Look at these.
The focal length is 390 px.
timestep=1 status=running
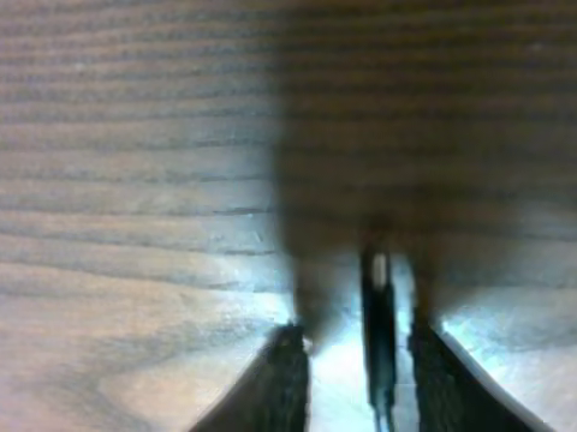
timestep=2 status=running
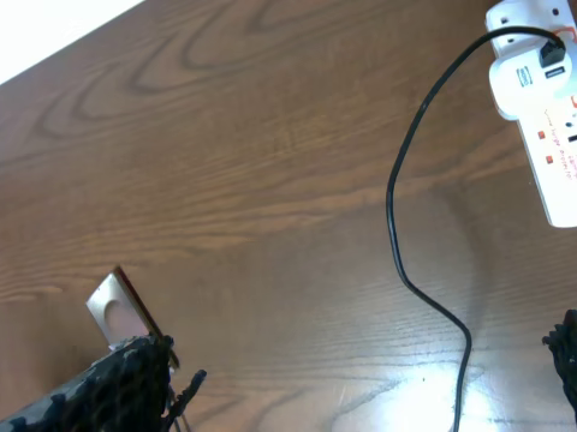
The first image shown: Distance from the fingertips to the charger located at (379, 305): 0.015m.
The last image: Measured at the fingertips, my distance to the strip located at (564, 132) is 0.316m.
